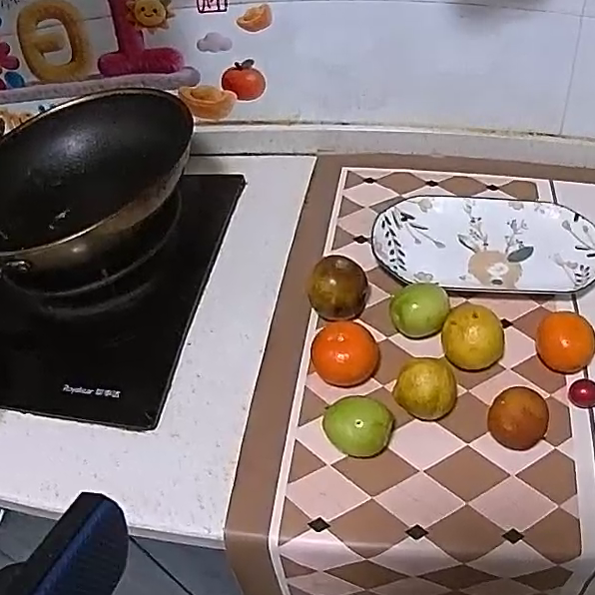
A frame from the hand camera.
How much jaw opening does the green fruit at pixel (359, 424) require?
A. 0.033 m B. 0.019 m C. 0.059 m
-> C
The green fruit at pixel (359, 424) and the black stovetop at pixel (104, 365): distance?
A. 1.573 m B. 0.509 m C. 0.290 m D. 0.895 m
-> C
Tell me which of the black stovetop and the green fruit at pixel (359, 424) sits nearer to the lens.
A. the green fruit B. the black stovetop
-> A
